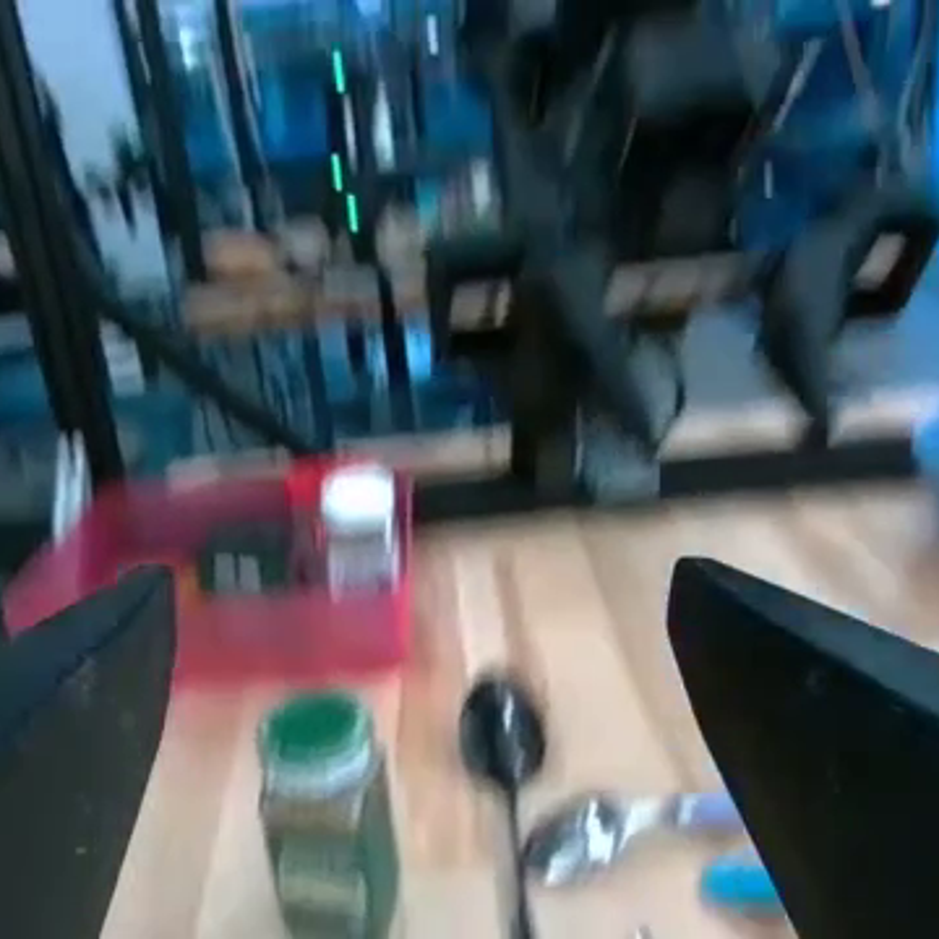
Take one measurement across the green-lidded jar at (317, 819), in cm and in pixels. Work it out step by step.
Physical size: about 5.0 cm
Edges: (263, 827), (390, 809)
Size in the image = sqrt((390 - 263)^2 + (827 - 809)^2) = 128 px
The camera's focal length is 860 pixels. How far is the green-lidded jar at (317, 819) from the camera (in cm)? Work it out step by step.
Depth = focal length * physical size / size in the image = 860 * 5.0 / 128 = 33.6 cm
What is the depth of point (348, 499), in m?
0.509
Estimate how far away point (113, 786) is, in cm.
8.5
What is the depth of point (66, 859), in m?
0.076
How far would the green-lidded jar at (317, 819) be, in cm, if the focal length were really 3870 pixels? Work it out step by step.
Depth = focal length * physical size / size in the image = 3870 * 5.0 / 128 = 151.2 cm
